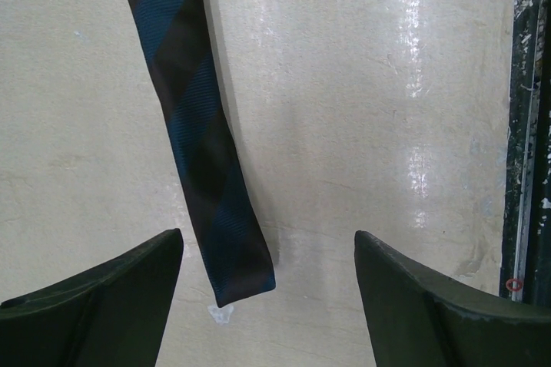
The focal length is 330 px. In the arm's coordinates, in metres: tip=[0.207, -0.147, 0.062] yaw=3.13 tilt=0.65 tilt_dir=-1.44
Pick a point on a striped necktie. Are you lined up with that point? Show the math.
Striped necktie: at (170, 18)
Where the gripper would land, going straight down: (281, 206)
Offset right in the picture ≈ -0.061 m
Offset up in the picture ≈ 0.106 m
Picture right, in the arm's axes = (cos(yaw), sin(yaw)) = (cos(3.13), sin(3.13)) = (-1.000, 0.012)
Picture up, in the arm's axes = (-sin(yaw), cos(yaw)) = (-0.012, -1.000)
Move = offset right * picture right + offset up * picture up = -0.061 * (-1.000, 0.012) + 0.106 * (-0.012, -1.000) = (0.060, -0.107) m
New position = tip + move = (0.207, -0.147) + (0.060, -0.107) = (0.267, -0.254) m
Length of the move = sqrt(0.060^2 + (-0.107)^2) = 0.123 m
Lined up (within 0.02 m)? 0.123 >= 0.02, so no
